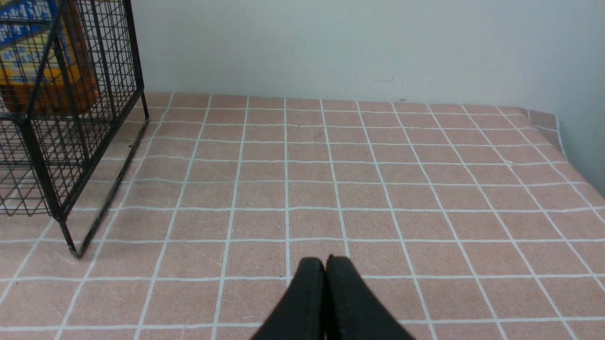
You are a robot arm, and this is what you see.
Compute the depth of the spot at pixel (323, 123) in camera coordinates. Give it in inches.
22.6 in
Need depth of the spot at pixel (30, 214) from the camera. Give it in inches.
15.5 in
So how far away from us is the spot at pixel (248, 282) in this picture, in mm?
344 mm
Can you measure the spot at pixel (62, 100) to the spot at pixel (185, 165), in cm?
13.3 cm
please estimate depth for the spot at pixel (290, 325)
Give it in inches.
3.2 in
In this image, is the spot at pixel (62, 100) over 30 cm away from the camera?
Yes
